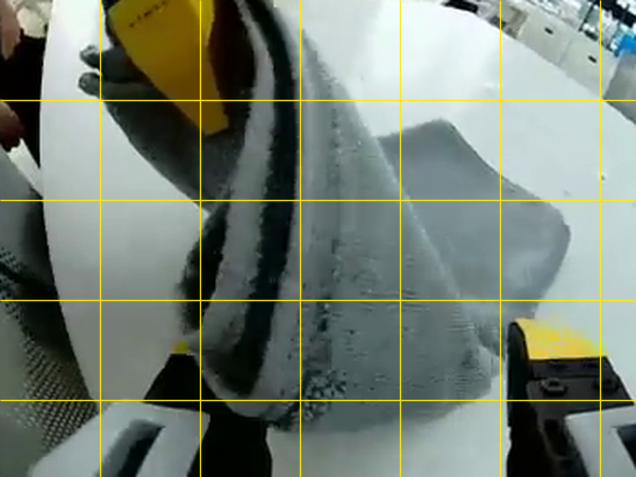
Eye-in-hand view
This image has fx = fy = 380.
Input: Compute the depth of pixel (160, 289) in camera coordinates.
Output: 0.196 m
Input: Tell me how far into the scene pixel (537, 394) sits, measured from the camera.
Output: 0.069 m
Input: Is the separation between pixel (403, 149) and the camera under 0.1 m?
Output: no
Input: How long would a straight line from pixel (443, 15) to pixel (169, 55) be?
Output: 0.986 m
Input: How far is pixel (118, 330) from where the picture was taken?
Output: 0.174 m
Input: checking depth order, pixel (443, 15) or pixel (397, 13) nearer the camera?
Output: pixel (397, 13)
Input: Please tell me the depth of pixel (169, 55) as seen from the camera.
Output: 0.086 m
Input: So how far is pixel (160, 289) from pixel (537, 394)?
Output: 0.182 m
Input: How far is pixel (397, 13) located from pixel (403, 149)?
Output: 0.566 m
